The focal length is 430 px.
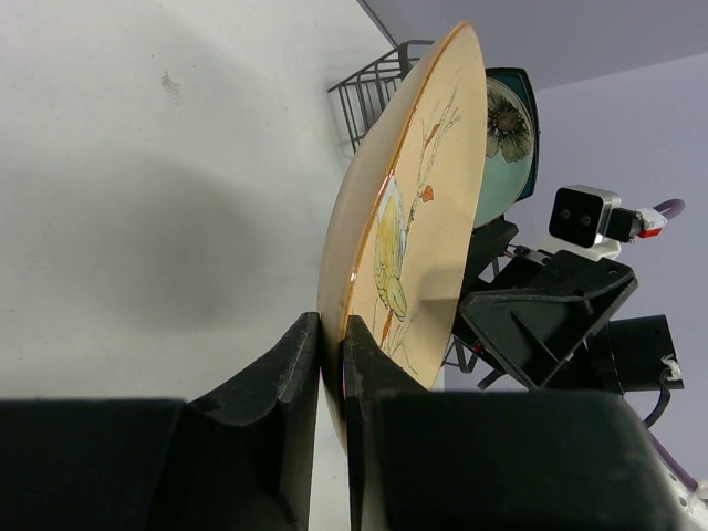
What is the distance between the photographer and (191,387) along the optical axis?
324mm

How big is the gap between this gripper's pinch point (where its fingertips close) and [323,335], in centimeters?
1.3

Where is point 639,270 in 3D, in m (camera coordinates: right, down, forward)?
(0.493, -0.004, 0.724)

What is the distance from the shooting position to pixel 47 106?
9.65 inches

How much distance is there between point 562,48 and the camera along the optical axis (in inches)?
28.09

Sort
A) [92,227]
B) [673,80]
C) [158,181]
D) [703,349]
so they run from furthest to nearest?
[673,80], [703,349], [158,181], [92,227]

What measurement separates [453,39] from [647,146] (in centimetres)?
76.3

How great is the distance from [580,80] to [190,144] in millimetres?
768

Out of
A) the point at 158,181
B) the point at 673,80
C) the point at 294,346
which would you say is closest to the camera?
the point at 294,346

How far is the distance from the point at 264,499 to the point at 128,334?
0.255 meters

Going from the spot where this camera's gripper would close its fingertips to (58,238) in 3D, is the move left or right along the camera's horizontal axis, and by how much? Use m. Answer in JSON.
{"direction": "left", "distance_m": 0.163}

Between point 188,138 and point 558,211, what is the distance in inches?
11.54

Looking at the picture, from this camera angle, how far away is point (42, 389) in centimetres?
23.8

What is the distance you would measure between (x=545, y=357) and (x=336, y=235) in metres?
0.182

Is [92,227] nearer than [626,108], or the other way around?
[92,227]

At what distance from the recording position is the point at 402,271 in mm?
200

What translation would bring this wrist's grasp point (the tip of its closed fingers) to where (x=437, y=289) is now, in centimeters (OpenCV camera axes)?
(5.5, -0.8, 9.4)

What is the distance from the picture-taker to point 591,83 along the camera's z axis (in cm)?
79.7

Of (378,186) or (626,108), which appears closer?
(378,186)

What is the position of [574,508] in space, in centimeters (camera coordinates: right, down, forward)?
(1.5, 1.6, 2.9)

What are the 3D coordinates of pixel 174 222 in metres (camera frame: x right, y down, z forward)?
(-0.128, -0.037, 0.316)

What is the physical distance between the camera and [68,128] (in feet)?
0.836

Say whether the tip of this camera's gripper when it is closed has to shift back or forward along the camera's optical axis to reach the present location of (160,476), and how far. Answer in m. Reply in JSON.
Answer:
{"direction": "back", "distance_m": 0.116}

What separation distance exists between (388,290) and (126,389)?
0.197 meters

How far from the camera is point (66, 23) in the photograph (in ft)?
0.841

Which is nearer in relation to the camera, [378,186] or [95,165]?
[378,186]

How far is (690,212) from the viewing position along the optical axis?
2.289 ft
